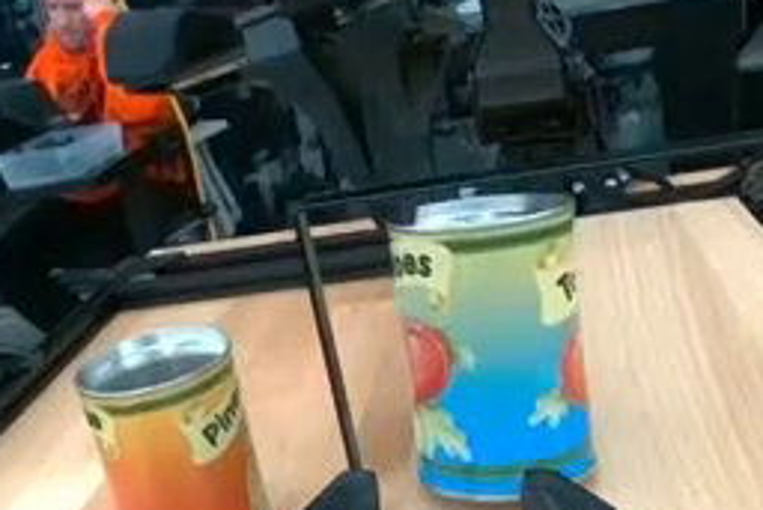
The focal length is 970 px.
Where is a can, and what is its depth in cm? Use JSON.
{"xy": [481, 249], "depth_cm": 31.3}
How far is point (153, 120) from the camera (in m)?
2.221
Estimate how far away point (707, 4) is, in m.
1.017
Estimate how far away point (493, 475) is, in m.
0.346
